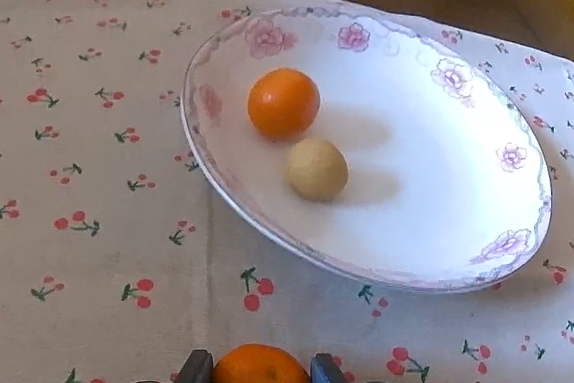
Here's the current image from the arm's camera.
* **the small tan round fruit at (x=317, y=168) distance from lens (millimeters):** 200
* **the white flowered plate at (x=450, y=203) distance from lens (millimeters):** 230
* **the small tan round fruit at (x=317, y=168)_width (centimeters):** 2.7
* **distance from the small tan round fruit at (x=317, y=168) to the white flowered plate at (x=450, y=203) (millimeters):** 77
